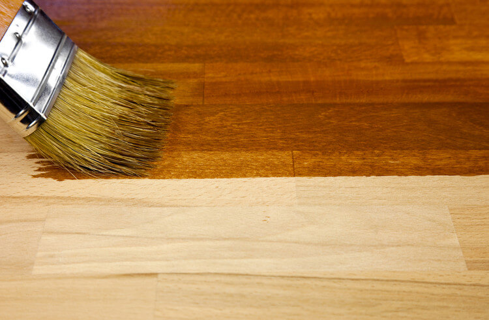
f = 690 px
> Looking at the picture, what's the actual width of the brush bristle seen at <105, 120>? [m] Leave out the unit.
0.063
